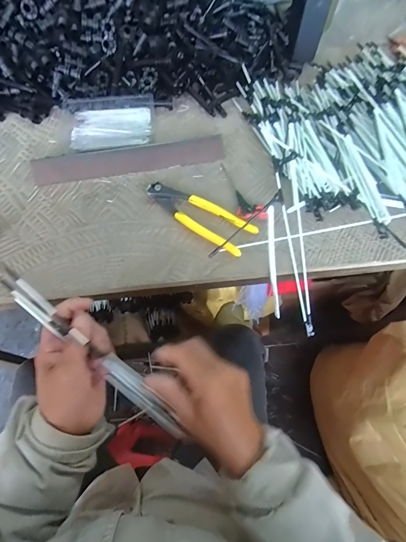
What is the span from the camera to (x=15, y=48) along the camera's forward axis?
50.8 cm

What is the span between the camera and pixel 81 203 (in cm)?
44.2

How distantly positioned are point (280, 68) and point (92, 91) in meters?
0.33

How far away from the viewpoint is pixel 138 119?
49.7 cm

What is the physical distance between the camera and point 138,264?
39.6cm

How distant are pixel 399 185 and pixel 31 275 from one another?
1.629ft

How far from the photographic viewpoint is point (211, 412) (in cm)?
27.8

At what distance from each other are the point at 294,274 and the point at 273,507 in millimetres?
250

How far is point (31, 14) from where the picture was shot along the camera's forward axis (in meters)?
0.50

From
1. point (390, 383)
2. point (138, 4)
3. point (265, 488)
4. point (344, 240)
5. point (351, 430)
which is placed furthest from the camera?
point (351, 430)

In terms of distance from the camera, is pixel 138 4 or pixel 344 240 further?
pixel 138 4

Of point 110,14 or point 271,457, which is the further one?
point 110,14

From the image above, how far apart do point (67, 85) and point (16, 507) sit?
579 mm

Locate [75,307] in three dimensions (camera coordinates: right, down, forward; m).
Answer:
(-0.127, 0.037, 0.304)

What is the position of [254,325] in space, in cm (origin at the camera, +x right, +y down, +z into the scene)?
(19.0, 19.9, 112.1)

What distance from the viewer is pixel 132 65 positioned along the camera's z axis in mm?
527

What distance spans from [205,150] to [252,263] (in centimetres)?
20.4

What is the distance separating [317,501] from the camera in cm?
27.8

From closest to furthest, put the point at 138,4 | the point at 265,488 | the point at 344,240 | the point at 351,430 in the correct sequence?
the point at 265,488 < the point at 344,240 < the point at 138,4 < the point at 351,430

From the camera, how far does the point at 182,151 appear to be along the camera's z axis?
481mm

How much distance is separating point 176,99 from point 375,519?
107.4 centimetres

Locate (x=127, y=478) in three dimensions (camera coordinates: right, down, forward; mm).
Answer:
(-99, 272, 400)

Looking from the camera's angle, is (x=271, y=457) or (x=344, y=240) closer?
(x=271, y=457)
